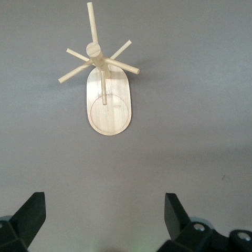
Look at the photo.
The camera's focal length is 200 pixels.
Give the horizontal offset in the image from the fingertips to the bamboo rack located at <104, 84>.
Left: 2.1 cm
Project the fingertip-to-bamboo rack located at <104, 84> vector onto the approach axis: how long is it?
32.8 cm
